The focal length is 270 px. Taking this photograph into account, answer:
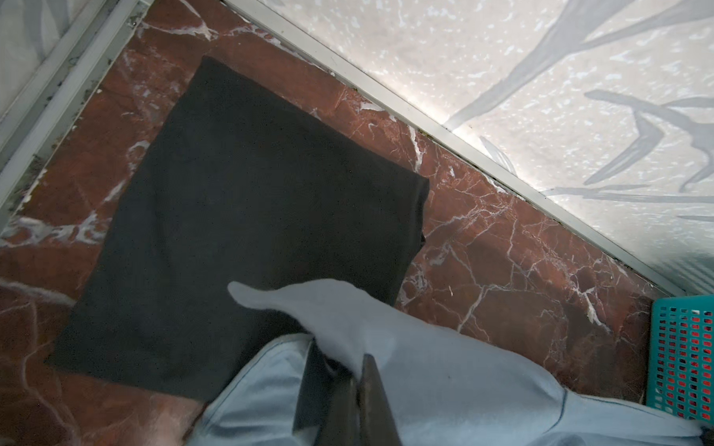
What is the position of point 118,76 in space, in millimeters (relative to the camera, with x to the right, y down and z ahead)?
(-203, -116, 225)

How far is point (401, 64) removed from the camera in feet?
0.999

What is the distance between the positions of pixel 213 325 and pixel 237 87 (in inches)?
7.57

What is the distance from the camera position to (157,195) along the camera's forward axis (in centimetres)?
20.2

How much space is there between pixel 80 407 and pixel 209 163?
19.6cm

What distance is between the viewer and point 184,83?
24.2cm

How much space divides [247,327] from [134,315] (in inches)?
3.12

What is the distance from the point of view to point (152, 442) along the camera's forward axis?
0.215m

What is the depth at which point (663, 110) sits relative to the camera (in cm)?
25.0

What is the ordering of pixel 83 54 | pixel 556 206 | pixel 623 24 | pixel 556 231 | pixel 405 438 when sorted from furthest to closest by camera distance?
pixel 556 206 → pixel 556 231 → pixel 83 54 → pixel 623 24 → pixel 405 438

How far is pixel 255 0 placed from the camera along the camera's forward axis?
11.37 inches

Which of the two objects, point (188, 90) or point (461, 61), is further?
point (461, 61)

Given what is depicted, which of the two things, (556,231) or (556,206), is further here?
(556,206)

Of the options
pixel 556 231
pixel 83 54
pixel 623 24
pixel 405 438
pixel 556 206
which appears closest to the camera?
pixel 405 438

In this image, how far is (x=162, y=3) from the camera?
24.2cm

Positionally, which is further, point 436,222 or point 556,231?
point 556,231

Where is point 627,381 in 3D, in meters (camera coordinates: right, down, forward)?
(0.448, 0.245, 0.441)

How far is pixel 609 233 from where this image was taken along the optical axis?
1.543 feet

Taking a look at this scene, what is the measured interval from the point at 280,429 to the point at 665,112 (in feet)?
1.465

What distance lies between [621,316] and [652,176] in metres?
0.249

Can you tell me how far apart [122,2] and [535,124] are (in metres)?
0.448

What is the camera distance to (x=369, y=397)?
7.2cm

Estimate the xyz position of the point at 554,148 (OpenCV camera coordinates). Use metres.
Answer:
(0.254, -0.090, 0.340)
